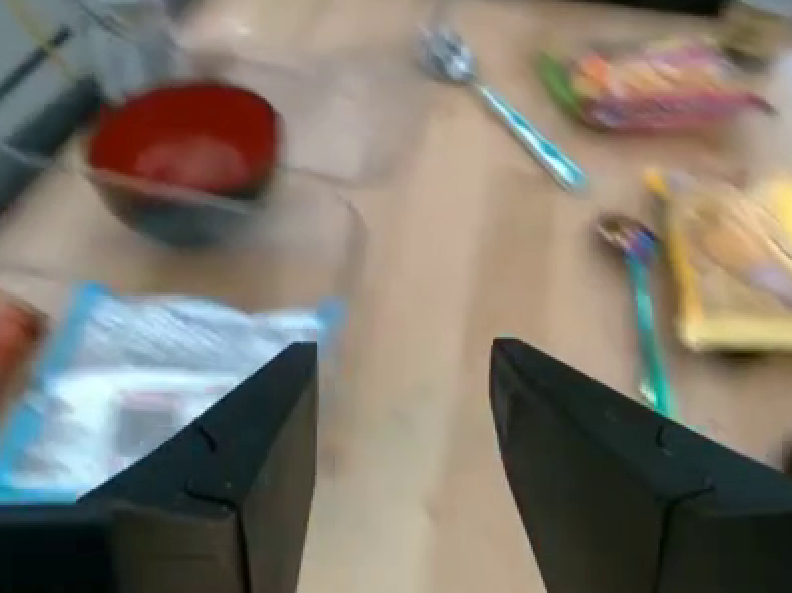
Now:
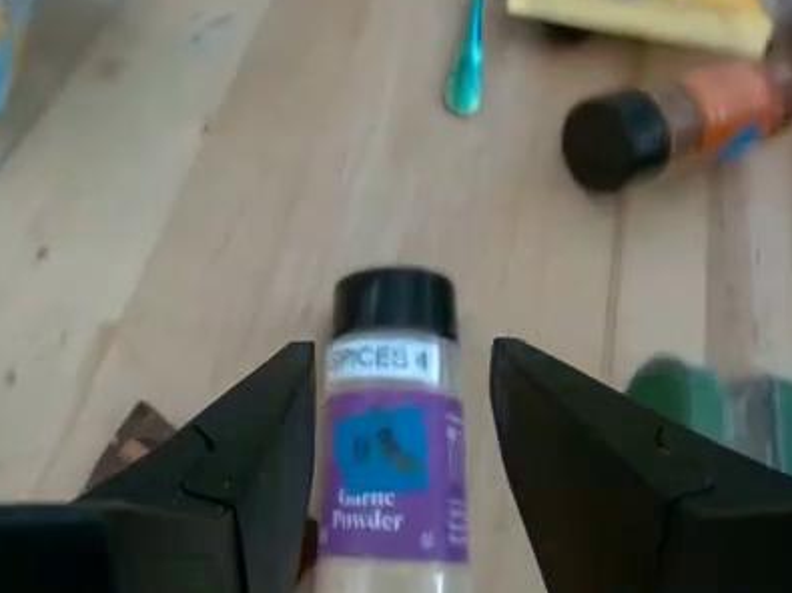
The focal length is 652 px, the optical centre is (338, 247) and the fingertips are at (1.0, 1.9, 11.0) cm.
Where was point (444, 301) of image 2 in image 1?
out of view
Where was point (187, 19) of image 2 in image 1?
[386, 396]
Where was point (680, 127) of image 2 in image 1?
out of view
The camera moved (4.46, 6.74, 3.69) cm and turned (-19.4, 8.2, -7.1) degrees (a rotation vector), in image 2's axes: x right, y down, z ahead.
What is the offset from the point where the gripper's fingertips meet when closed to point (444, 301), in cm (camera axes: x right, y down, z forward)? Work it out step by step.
Same point in image 1: out of view, so can't triangulate
Depth by eye ≈ 21.5 cm
Right of the camera = (x - centre x) * depth / focal length = (444 - 338) * 21.5 / 652 = 3.5 cm
Down from the camera = (y - centre y) * depth / focal length = (301 - 247) * 21.5 / 652 = 1.8 cm
From the fingertips = (right, down, depth) - fingertips = (3.5, 1.8, 21.5) - (1.0, 1.9, 11.0) = (2.5, -0.1, 10.5) cm
Between the fingers? no
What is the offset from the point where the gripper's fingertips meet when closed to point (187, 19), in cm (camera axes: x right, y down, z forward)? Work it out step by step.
Same point in image 1: (386, 396)
Lens distortion: small
Without the rotation = (386, 396) rotated by (19.4, -8.2, 7.1) degrees = (287, 172)
Parallax in y = 172 - 19 = 153 px
Pixels from centre = 172 - 247 = -75 px
Depth = (focal length * move down - pixels from centre * move ahead) / parallax = (652 * 6.74 - (-75) * 3.69) / 153 = (4394.48 - (-276.75)) / 153 = 4671.23 / 153 = 30.5 cm
Right of the camera = (x - centre x) * depth / focal length = (187 - 338) * 30.5 / 652 = -7.1 cm
Down from the camera = (y - centre y) * depth / focal length = (19 - 247) * 30.5 / 652 = -10.7 cm
From the fingertips = (right, down, depth) - fingertips = (-7.1, -10.7, 30.5) - (1.0, 1.9, 11.0) = (-8.1, -12.6, 19.5) cm
Between the fingers? no
